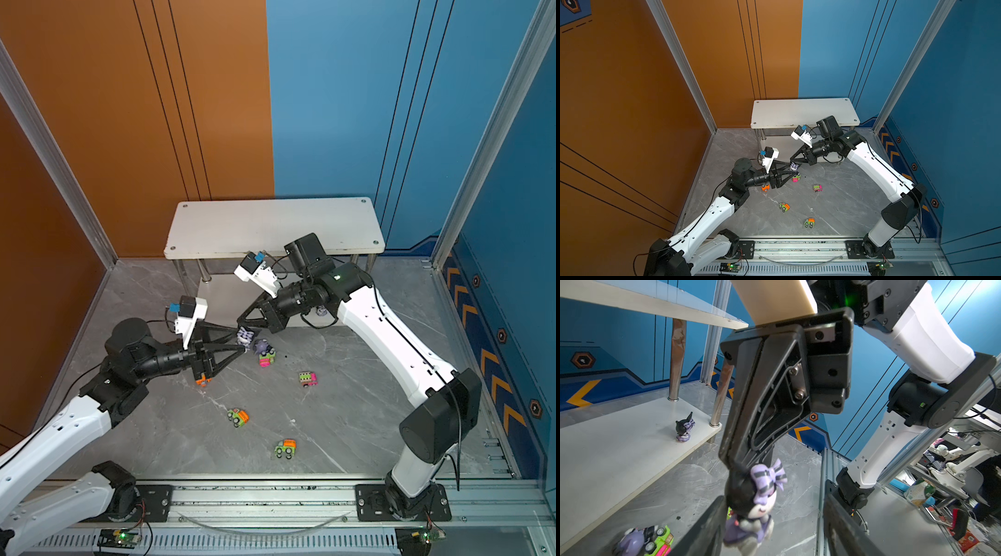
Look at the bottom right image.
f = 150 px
Q: Is the shelved figurine at <684, 427> less than 6.9 inches from where the fingers end?
A: nope
Q: To grab the pink-and-green car at <660, 540>, do I steer left or right?
A: Pretty sure it's left.
Q: Is the gripper more to the left than the held figurine at <755, 509> is?
A: nope
Q: How far ahead of the fingertips is the pink-and-green car at <660, 540>, measured along the gripper's pointing direction in inches? A rough figure will do.
A: 3 inches in the pointing direction.
